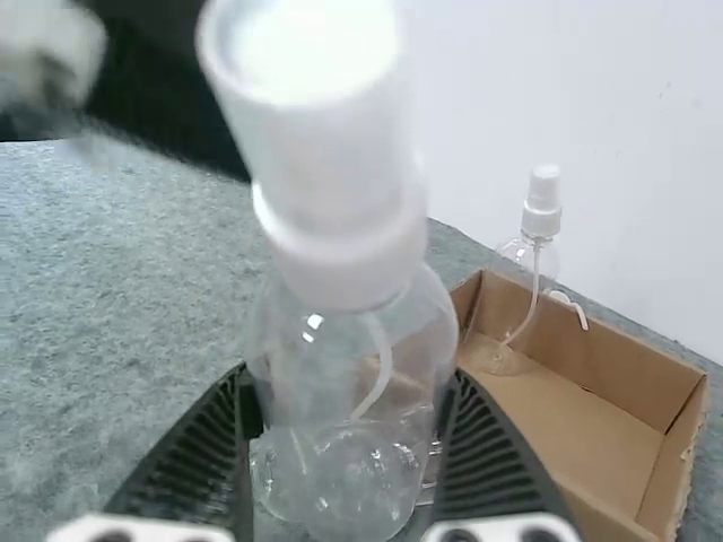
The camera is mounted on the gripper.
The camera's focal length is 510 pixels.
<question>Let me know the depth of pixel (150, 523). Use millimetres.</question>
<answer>about 75 mm</answer>
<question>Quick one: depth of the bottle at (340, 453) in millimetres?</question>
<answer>about 119 mm</answer>
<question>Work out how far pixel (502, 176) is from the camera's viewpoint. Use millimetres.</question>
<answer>about 559 mm</answer>
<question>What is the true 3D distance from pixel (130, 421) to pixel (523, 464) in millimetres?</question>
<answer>about 254 mm</answer>
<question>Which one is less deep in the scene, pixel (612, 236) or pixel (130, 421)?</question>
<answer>pixel (130, 421)</answer>
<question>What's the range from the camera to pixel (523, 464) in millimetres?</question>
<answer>about 90 mm</answer>
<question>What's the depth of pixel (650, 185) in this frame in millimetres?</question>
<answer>about 467 mm</answer>
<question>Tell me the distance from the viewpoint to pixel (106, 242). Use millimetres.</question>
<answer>about 432 mm</answer>
